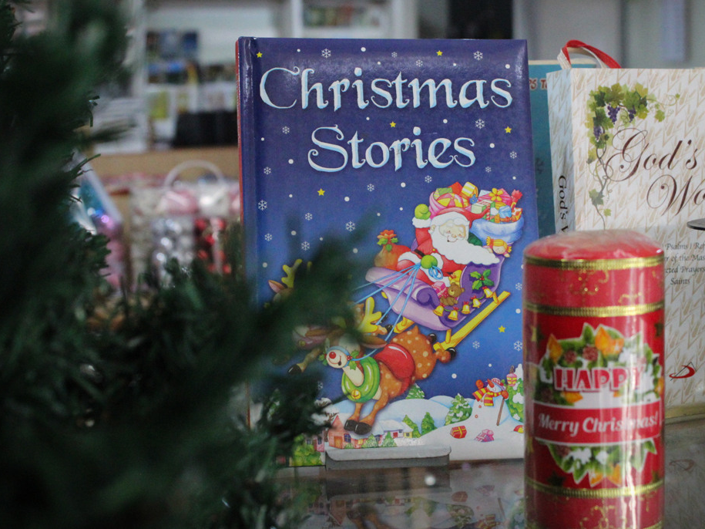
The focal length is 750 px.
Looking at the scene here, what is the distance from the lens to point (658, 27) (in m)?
6.21

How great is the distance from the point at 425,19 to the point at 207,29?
54.7 inches

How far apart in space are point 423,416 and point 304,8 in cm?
388

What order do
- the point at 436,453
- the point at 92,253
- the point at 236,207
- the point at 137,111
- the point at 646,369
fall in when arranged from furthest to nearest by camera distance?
the point at 236,207 > the point at 436,453 > the point at 646,369 > the point at 92,253 > the point at 137,111

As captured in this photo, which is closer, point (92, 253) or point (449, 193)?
point (92, 253)

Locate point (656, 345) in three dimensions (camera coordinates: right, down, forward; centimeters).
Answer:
(21, 6, 51)

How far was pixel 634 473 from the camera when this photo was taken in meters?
0.51

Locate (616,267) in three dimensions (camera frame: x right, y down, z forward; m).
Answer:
(0.17, 0.00, 0.49)

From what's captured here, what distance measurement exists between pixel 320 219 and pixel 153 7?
41cm

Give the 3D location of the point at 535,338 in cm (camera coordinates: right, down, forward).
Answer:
(13, 5, 52)

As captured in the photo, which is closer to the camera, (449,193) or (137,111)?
(137,111)

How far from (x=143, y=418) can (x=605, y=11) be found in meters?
6.51

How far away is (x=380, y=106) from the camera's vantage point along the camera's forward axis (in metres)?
0.71

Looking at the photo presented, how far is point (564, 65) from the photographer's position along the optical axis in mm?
809

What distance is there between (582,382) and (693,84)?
0.43 m

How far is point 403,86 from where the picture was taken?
0.72 m

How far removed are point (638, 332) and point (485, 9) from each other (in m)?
4.82

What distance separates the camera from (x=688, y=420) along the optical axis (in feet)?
2.52

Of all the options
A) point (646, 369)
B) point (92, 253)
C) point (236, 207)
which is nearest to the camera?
point (92, 253)

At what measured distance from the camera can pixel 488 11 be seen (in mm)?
4953

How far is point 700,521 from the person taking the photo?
56 centimetres

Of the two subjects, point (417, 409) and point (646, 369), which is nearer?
point (646, 369)

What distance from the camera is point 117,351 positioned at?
35cm
